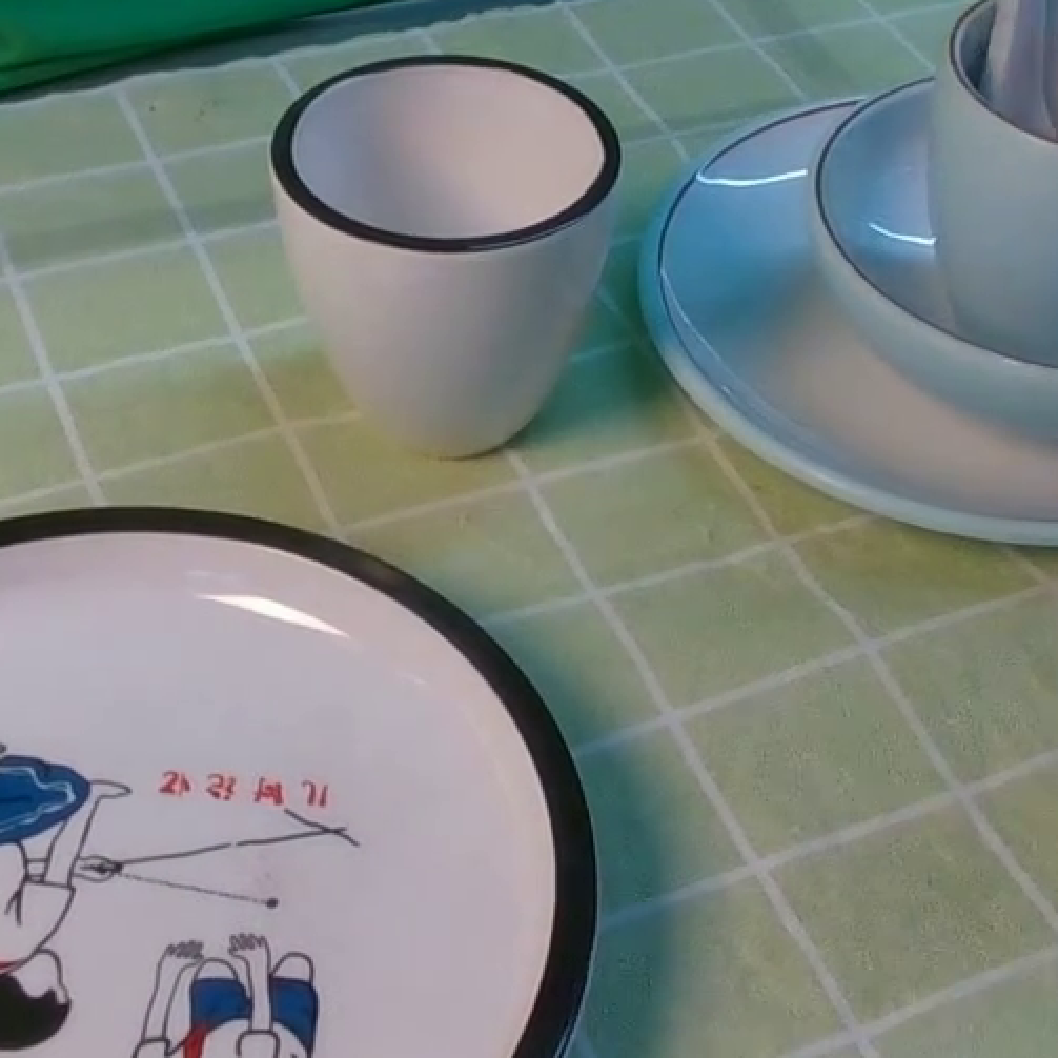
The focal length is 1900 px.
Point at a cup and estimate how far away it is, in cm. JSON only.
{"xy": [444, 152], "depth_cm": 44.3}
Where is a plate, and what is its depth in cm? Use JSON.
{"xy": [53, 909], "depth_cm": 35.4}
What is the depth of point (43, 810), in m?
0.369
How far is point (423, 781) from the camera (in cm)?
37.7
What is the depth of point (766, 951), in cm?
36.3
